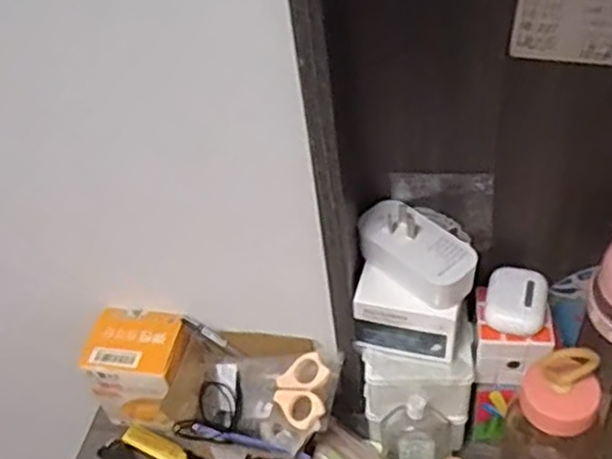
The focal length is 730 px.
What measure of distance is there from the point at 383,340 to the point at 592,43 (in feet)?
0.86

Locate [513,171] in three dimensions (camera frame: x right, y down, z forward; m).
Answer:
(0.155, -0.043, 0.544)

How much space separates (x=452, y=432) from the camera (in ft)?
1.94

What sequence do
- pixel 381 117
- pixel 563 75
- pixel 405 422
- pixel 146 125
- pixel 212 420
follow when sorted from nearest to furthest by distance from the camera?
pixel 563 75
pixel 381 117
pixel 405 422
pixel 212 420
pixel 146 125

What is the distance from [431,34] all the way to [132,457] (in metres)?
0.45

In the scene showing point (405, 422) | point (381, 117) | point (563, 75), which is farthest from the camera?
point (405, 422)

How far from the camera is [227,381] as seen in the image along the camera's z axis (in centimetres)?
62.4

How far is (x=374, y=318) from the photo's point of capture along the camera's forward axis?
55.3 cm

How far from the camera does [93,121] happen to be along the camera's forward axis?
4.206 ft

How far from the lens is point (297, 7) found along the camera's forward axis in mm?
391

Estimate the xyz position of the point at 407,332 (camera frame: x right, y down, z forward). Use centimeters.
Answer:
(7.8, 7.9, 56.4)

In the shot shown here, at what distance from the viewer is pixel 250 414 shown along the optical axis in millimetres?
618

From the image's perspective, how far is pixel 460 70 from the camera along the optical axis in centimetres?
48.1

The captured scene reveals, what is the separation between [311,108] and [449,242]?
0.17 m

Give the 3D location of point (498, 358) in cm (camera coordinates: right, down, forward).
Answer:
(14.9, 10.0, 56.3)

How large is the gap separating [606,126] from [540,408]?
0.20 meters

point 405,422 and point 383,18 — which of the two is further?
point 405,422

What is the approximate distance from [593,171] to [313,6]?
24.6cm

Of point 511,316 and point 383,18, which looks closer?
point 383,18

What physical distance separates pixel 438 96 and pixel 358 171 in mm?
87

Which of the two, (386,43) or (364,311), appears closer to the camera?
(386,43)

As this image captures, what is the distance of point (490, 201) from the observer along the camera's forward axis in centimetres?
56.2

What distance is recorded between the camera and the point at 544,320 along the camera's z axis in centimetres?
54.9
